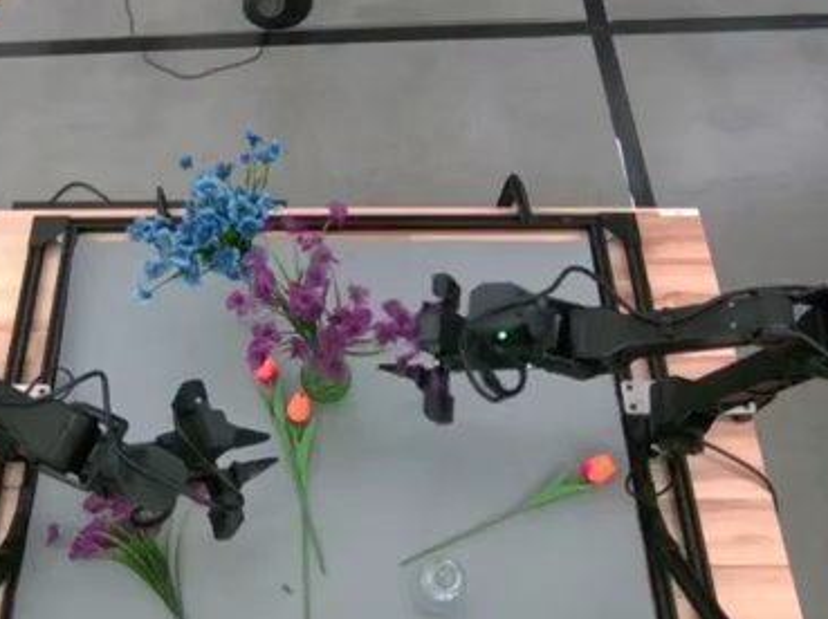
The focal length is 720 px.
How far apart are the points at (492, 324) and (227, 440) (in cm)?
30.7
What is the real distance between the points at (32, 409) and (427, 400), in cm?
43.2
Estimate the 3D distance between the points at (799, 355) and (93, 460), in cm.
69.9
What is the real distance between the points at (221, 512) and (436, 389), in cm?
28.3
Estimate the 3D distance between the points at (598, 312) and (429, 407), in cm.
21.4
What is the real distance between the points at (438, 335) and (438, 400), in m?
0.085
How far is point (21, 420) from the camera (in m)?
0.712
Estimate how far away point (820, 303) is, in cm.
71.4
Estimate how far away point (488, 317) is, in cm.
76.0
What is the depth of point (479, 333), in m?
0.839
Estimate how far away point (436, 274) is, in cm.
88.9
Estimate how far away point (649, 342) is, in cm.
74.0
